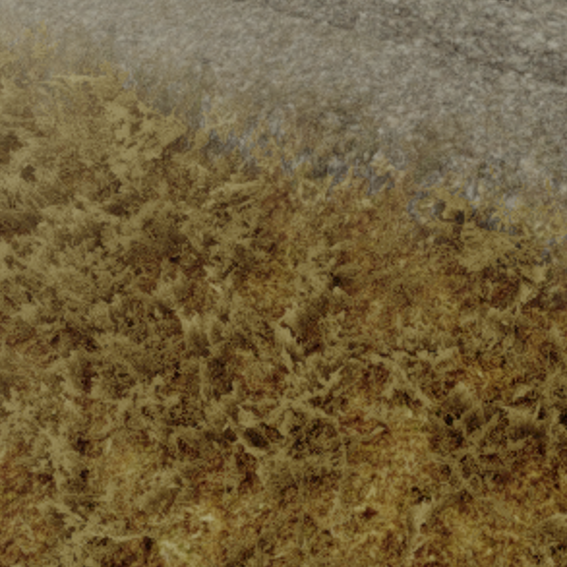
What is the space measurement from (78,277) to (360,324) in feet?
6.23

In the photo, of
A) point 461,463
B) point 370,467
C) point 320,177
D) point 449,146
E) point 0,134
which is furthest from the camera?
point 0,134

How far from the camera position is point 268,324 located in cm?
438

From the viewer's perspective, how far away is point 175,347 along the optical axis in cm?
413

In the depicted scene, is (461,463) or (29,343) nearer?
(461,463)

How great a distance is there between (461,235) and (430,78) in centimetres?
139

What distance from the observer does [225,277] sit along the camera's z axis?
4551 millimetres

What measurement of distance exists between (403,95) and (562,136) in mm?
1172

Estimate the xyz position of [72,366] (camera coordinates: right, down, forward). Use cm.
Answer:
(-137, 53, 442)

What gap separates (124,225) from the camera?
432cm

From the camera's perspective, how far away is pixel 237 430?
380 cm

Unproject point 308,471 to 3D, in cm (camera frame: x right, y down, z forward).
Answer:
(17, 107, 371)

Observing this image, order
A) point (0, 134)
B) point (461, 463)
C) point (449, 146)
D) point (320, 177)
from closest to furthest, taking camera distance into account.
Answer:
point (461, 463), point (449, 146), point (320, 177), point (0, 134)

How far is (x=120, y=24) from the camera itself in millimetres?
5406

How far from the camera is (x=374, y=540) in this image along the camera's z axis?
3599 mm

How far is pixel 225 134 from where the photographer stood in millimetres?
4904

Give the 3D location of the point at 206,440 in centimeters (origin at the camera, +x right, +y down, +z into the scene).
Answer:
(-44, 92, 392)

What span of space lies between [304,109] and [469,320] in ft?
6.52

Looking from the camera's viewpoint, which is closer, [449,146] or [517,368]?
[517,368]

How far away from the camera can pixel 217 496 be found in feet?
12.8

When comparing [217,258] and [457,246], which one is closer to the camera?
[457,246]

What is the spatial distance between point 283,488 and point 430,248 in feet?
5.99

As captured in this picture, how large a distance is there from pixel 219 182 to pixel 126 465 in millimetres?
1987
